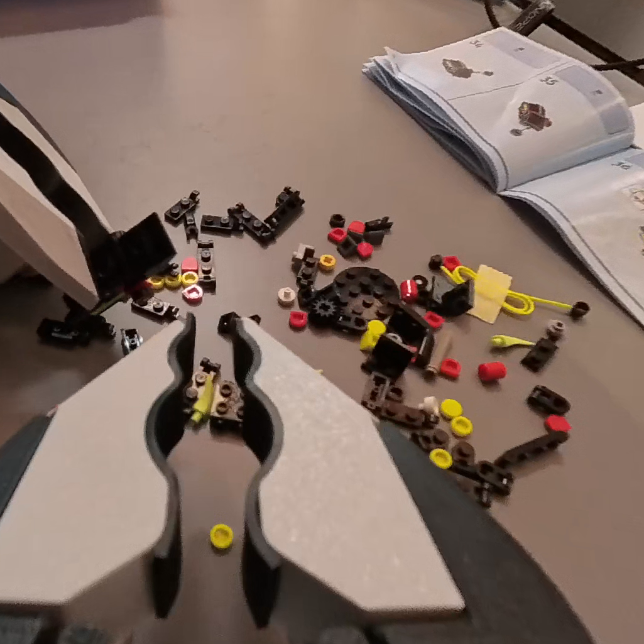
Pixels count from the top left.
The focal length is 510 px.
Question: For my depth test, please say which of point (19, 465) and point (22, 322) is the farther object. Answer in a sentence.
Answer: Point (22, 322) is the farther one.

Question: Where along the depth axis is point (467, 560), counting from the camera? Tell me briefly.
Answer: About 7 cm from the camera.

Question: Determine whether point (388, 92) is positioned at a distance of less than 15 cm from the camera. Return a boolean.
Answer: False

Question: Quick one: depth of point (288, 239)? Tell me briefly.
Answer: Close to 26 cm.

Question: Is point (362, 344) nearer than 10 cm to the camera or not? Return a boolean.
Answer: False

Question: distance camera point (362, 589)
Tell me briefly.
Answer: Depth: 7 cm.

Question: Report the point-to-point distance between point (362, 344) and point (467, 560). Tell me briefly.
Answer: Best guess: 16 cm.

